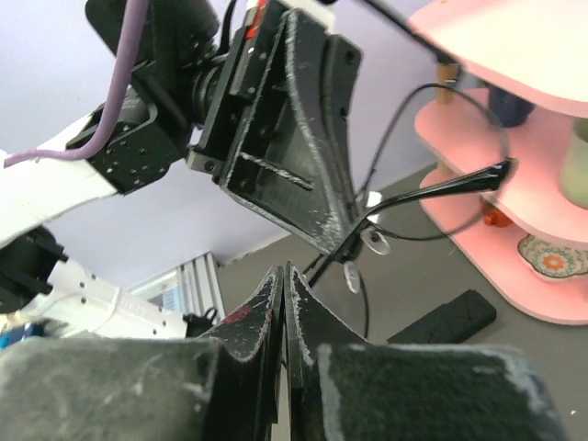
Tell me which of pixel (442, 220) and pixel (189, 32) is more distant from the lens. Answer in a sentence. Pixel (442, 220) is the farther one.
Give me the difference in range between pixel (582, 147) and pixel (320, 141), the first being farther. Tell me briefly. 8.2 inches more distance.
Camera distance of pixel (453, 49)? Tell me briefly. Depth: 16.9 inches.
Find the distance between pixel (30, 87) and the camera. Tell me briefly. Estimated at 21.4 inches.
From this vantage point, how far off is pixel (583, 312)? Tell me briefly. Around 19.4 inches.
